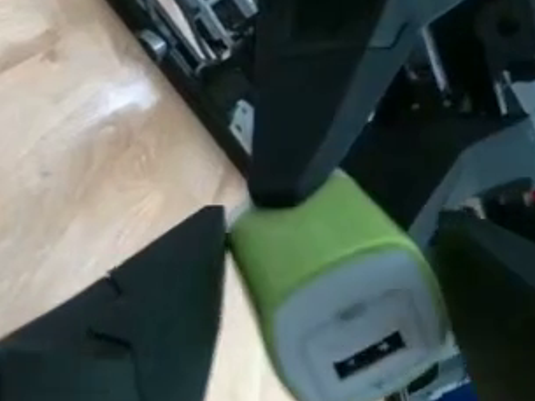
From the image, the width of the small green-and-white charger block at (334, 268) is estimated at 2.8 cm.
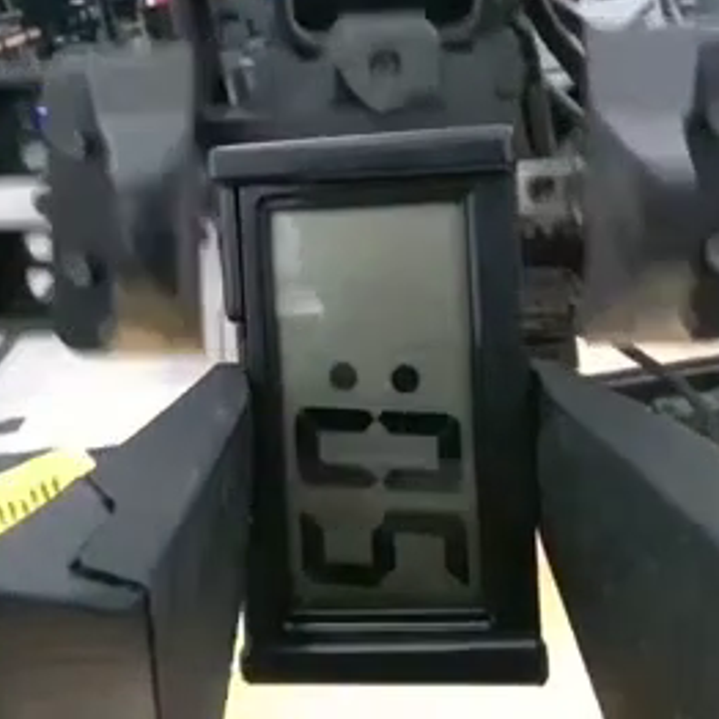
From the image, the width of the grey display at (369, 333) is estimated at 2.0 cm.
